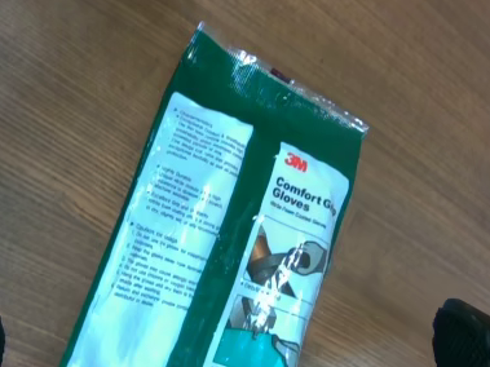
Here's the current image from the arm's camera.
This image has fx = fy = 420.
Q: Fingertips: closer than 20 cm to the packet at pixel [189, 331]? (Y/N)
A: Y.
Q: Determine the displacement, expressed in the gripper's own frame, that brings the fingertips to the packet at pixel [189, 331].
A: Left 1.6 cm / down 9.9 cm / forward 9.2 cm.
